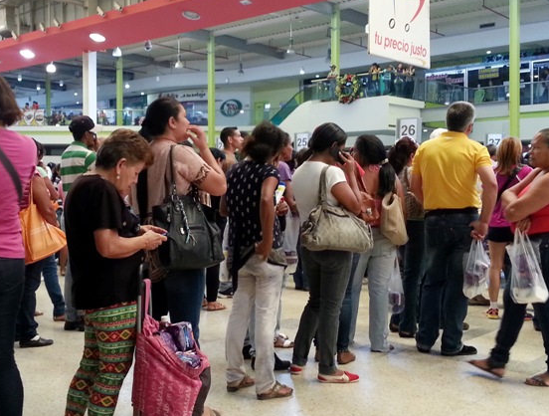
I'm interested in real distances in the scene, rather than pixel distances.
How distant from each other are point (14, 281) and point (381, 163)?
2578mm

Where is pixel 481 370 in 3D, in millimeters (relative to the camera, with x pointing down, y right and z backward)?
(960, 1221, -3865)

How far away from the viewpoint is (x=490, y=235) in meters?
4.12

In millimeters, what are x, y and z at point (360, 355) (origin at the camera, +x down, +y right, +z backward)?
(952, 551, -4176)

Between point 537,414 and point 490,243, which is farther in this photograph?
point 490,243

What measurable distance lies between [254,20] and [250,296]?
1671cm

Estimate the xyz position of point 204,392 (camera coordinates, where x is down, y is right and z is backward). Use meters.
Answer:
(0.71, -0.27, -2.45)

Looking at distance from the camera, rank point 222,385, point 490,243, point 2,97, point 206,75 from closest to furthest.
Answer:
point 2,97 < point 222,385 < point 490,243 < point 206,75

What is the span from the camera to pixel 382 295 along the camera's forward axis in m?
4.18

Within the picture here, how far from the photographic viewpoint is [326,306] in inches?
137

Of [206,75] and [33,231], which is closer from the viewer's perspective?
[33,231]

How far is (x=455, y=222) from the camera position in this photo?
4.05 m

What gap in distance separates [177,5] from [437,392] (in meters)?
10.9

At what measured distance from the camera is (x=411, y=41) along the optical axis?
19.5 ft

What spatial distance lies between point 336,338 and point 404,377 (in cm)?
45

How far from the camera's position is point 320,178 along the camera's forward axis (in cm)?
344

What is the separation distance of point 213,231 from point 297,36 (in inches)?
782

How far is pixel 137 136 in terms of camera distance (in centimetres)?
243

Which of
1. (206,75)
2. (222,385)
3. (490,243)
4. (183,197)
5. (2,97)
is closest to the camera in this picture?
(2,97)

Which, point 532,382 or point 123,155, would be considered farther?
point 532,382

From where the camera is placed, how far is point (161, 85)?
27742 mm

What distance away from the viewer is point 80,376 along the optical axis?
250 centimetres

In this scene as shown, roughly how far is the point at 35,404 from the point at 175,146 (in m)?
1.50
